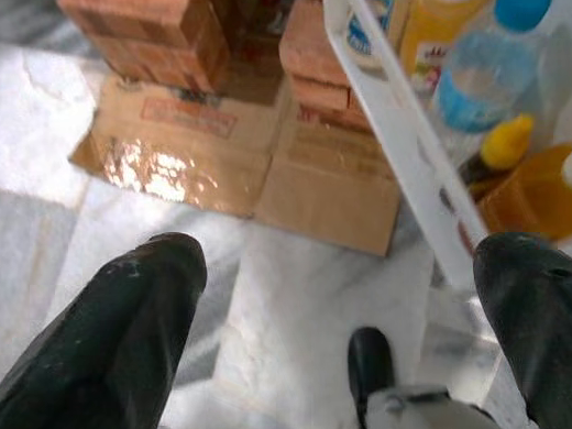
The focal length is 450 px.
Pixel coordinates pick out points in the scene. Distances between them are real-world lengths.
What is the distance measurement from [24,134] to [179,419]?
0.602 metres

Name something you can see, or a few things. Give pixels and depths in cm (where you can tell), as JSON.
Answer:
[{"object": "door shelf", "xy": [399, 133]}, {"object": "floor", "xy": [290, 299], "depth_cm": 73.9}]

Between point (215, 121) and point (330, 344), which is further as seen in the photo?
point (215, 121)

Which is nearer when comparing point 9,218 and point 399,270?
point 399,270

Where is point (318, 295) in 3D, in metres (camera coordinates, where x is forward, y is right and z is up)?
(0.733, 0.054, -0.133)

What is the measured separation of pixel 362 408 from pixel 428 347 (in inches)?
5.53

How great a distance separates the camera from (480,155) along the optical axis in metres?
0.325

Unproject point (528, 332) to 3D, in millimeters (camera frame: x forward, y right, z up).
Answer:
(76, 43, -21)

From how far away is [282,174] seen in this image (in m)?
0.791

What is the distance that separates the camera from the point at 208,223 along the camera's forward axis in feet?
2.591

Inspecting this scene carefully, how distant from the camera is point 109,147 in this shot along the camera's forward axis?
848 mm

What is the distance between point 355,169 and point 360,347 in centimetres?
29.7

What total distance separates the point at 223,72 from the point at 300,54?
25.0 cm

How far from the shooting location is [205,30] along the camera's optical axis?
0.741m

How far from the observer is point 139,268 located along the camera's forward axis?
76 mm

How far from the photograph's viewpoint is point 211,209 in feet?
2.610

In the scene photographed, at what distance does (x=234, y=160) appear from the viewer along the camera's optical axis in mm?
810
